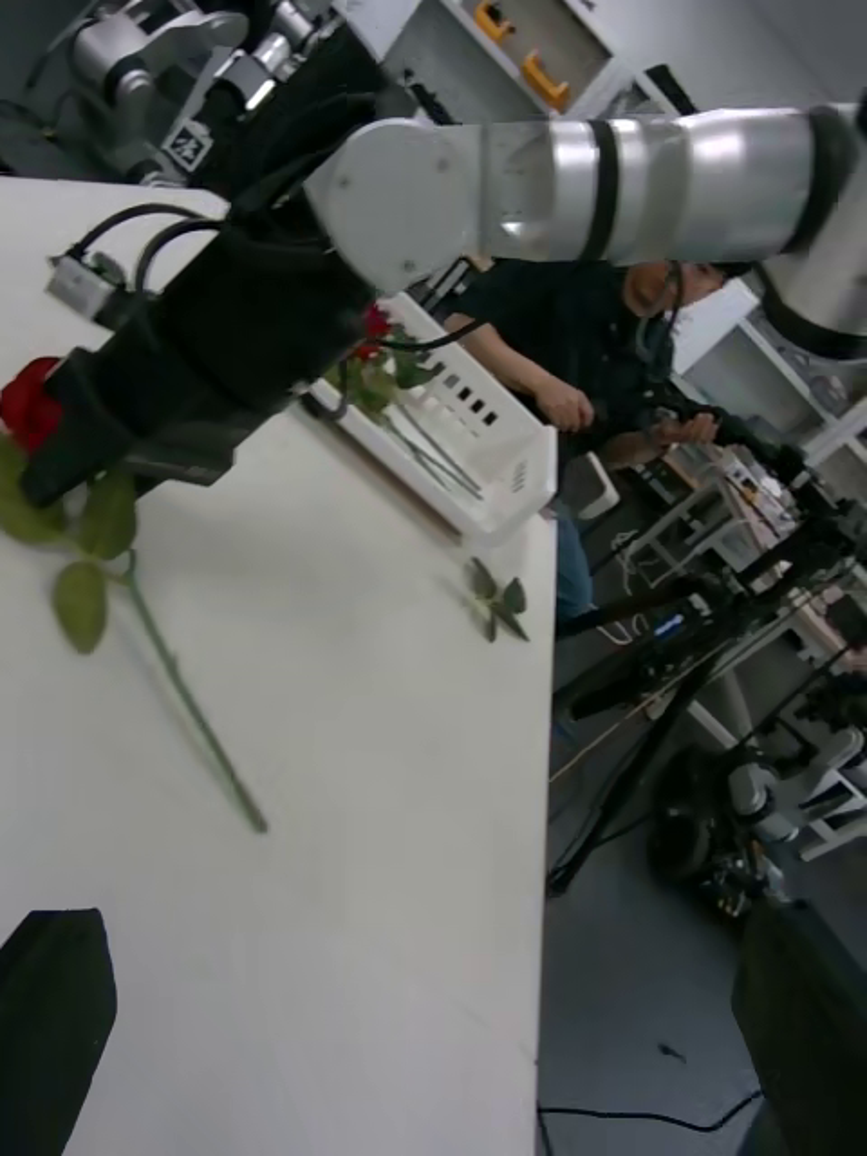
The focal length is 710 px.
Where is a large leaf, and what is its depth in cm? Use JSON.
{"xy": [26, 528], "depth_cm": 40.5}
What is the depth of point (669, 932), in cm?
207.7
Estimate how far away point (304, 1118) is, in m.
0.311
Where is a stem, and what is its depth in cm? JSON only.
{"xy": [242, 797], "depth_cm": 39.8}
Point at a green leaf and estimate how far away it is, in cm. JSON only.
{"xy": [80, 600], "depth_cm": 40.0}
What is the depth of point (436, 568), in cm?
74.8
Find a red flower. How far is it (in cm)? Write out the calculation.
Position in the image: (26, 407)
Endpoints: (30, 363), (30, 452)
Span in the image = 452 - 363 = 89 px
True span ~ 5.0 cm
Distance = focal length * true span / span in the image = 710 * 5.0 / 89 = 39.9 cm
